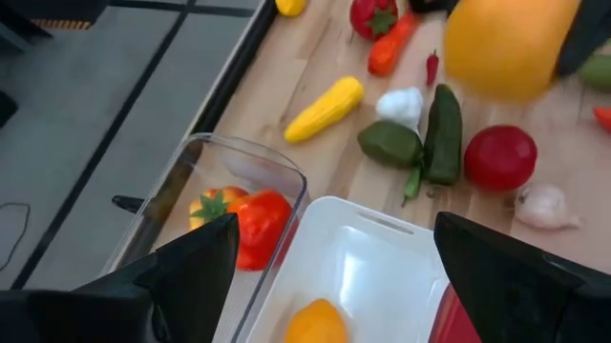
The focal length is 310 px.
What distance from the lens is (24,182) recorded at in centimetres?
171.2

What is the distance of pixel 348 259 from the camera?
341 millimetres

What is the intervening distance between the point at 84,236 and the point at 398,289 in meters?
1.652

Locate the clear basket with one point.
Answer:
(205, 191)

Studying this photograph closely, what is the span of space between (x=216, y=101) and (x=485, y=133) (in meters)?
0.363

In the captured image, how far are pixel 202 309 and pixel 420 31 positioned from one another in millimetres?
477

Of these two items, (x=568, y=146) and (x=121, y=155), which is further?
(x=121, y=155)

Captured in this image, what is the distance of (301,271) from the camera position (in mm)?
324

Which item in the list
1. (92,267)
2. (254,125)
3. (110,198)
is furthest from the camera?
(110,198)

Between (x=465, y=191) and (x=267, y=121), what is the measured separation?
0.896ft

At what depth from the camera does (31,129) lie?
6.130 ft

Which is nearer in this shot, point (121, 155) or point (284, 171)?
point (284, 171)

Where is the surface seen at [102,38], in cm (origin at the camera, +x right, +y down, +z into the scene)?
(-138.4, -91.8, 205.6)

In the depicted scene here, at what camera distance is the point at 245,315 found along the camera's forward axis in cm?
26.3

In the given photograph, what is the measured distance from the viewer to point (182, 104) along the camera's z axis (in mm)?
1644

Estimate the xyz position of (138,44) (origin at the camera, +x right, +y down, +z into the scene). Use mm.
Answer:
(-1073, -827, 1937)

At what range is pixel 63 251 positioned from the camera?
1.469 metres

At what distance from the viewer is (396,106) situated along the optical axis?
355 mm
